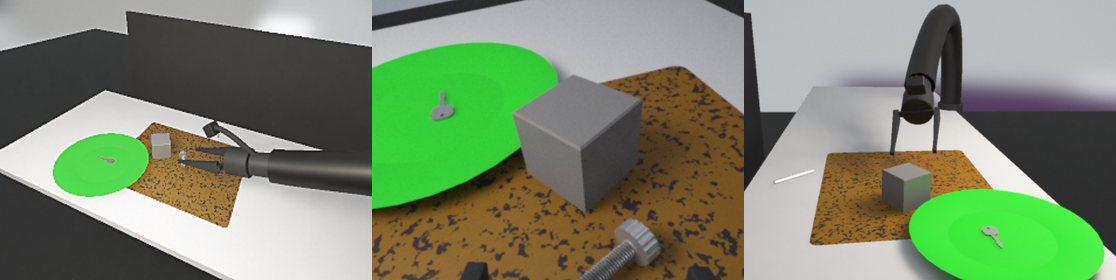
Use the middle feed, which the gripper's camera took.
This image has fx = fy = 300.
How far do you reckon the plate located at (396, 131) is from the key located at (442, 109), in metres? 0.045m
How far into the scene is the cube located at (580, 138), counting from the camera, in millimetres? 157mm
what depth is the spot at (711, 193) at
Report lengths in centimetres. 18.8cm
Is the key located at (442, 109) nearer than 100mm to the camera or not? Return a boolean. false
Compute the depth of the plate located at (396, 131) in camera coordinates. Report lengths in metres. 0.276m
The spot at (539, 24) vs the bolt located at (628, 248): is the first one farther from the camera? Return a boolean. true
